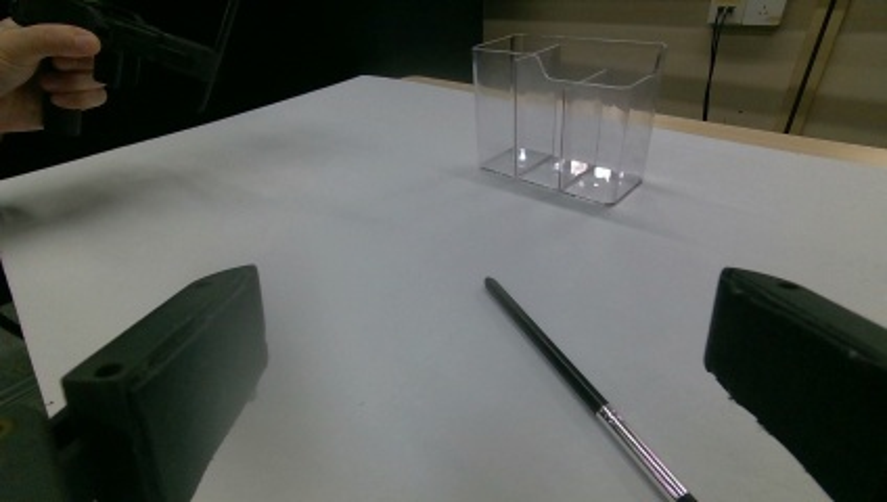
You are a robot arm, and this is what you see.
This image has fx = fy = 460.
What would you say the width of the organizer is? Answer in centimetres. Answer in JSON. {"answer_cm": 13.1}
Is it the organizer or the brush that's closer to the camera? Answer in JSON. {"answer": "brush"}
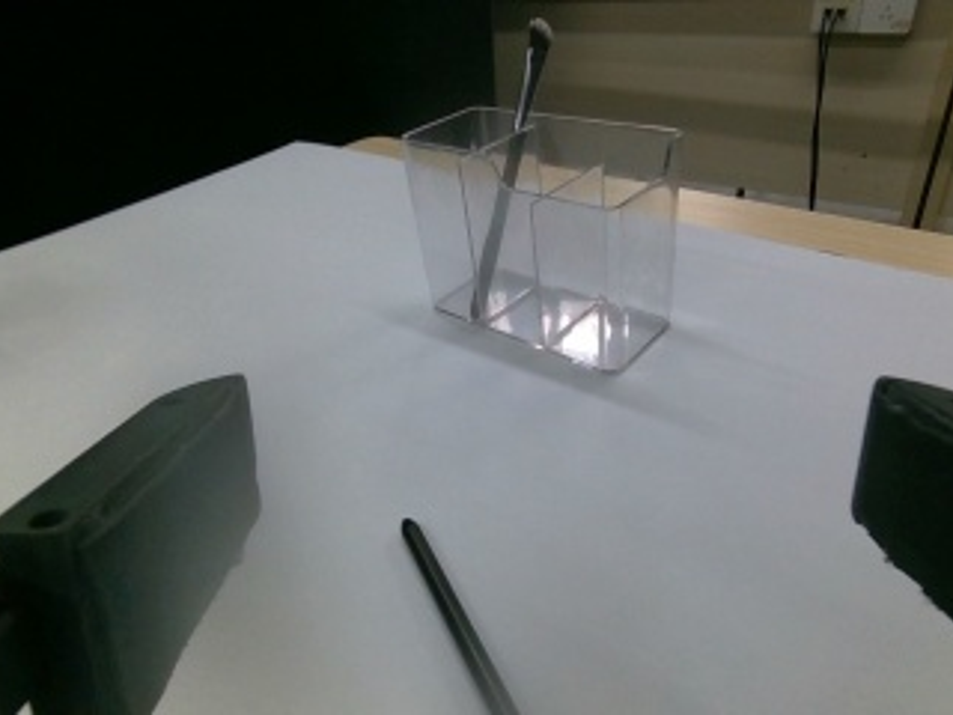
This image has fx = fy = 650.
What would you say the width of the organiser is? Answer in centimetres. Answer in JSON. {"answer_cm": 13.0}
